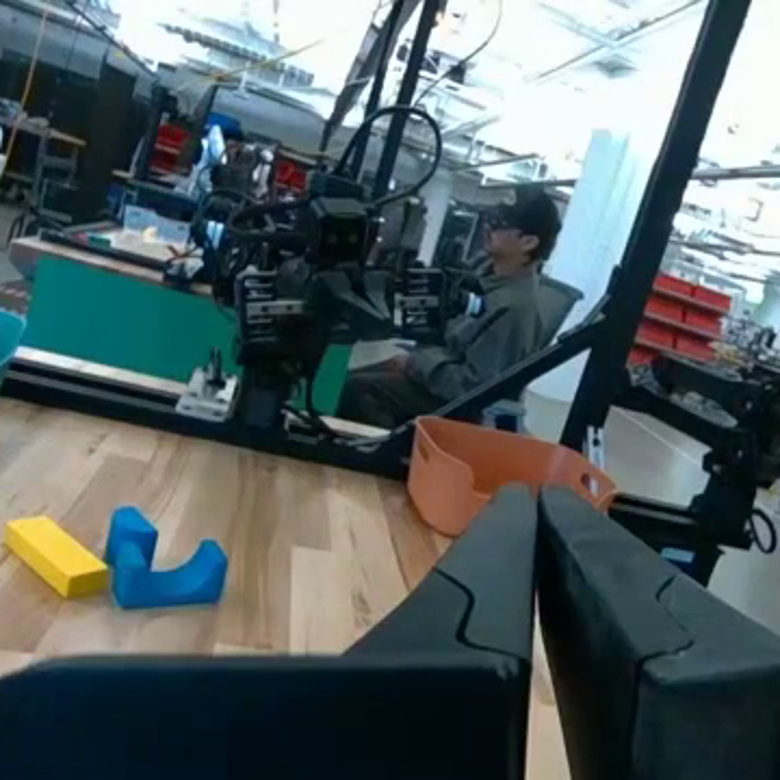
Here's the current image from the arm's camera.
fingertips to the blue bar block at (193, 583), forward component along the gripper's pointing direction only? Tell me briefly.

28.1 centimetres more.

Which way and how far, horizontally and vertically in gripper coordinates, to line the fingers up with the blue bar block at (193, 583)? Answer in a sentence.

Move the gripper 19.0 centimetres left and 20.9 centimetres down.

